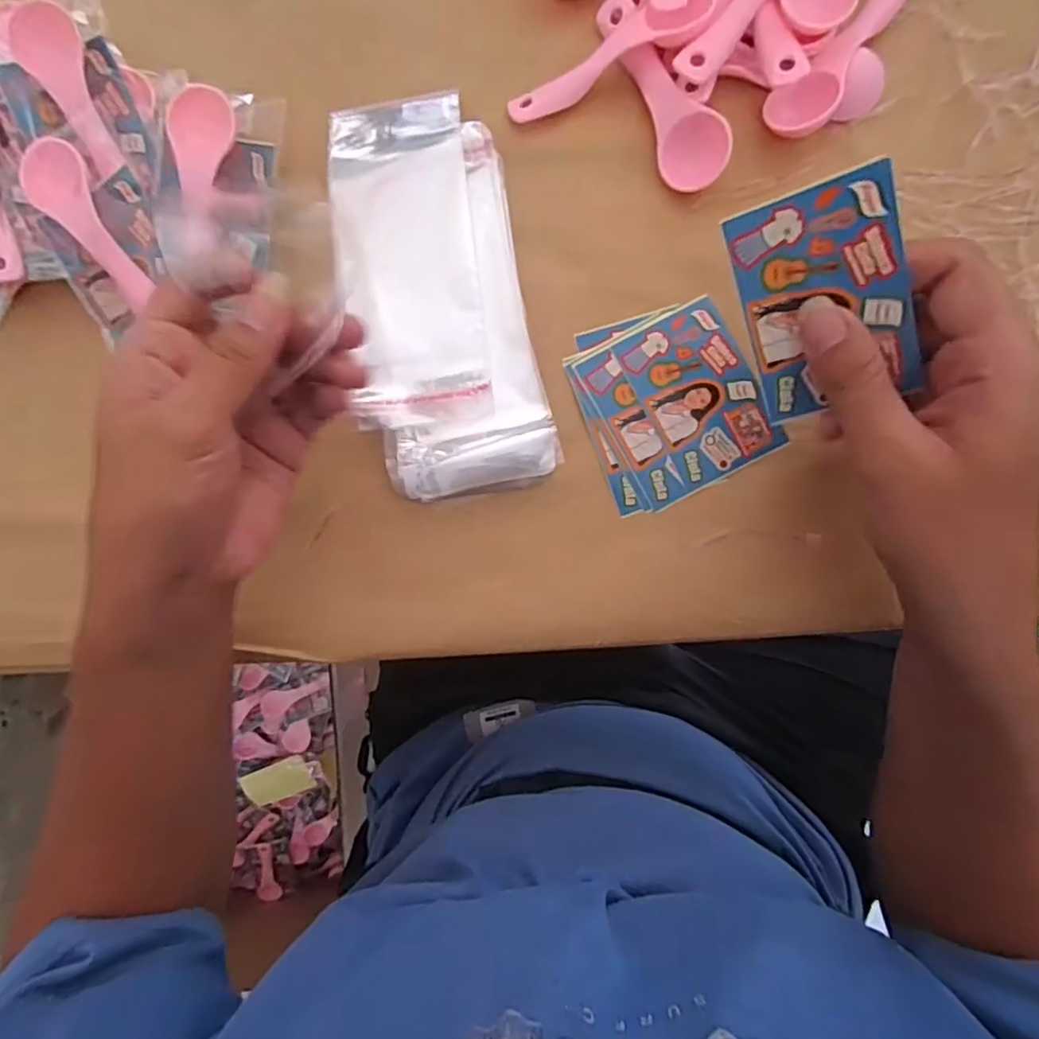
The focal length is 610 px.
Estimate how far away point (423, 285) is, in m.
0.310
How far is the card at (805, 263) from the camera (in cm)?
24.5
